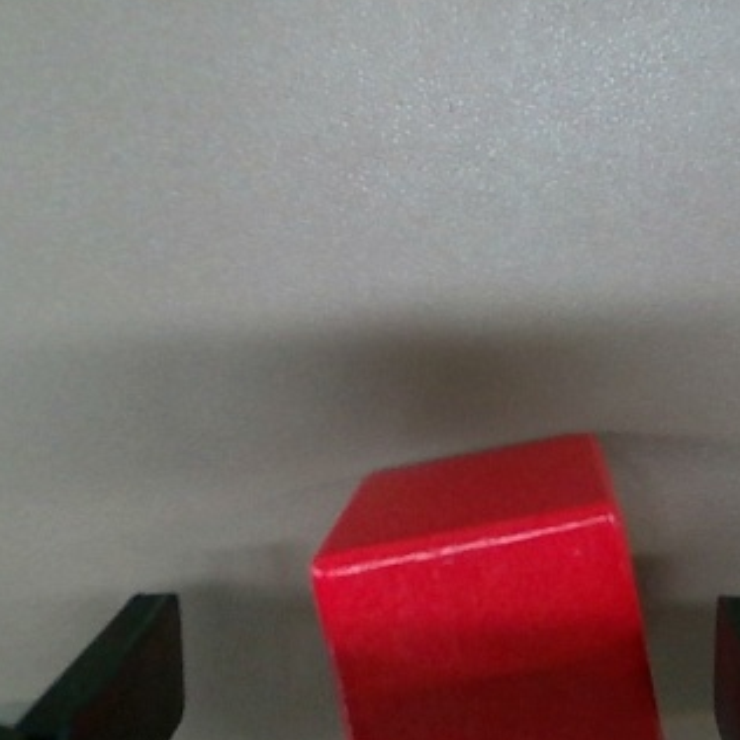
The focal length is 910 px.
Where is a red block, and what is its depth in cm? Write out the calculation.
Position in the image: (471, 574)
Endpoints: (337, 670), (638, 612)
Span in pixels = sqrt((638 - 337)^2 + (670 - 612)^2) = 307 px
Real span ≈ 4.7 cm
Depth = focal length * real span / span in pixels = 910 * 4.7 / 307 = 13.9 cm
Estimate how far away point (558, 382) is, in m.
0.184
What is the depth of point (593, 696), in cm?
13.9
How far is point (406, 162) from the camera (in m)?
0.181
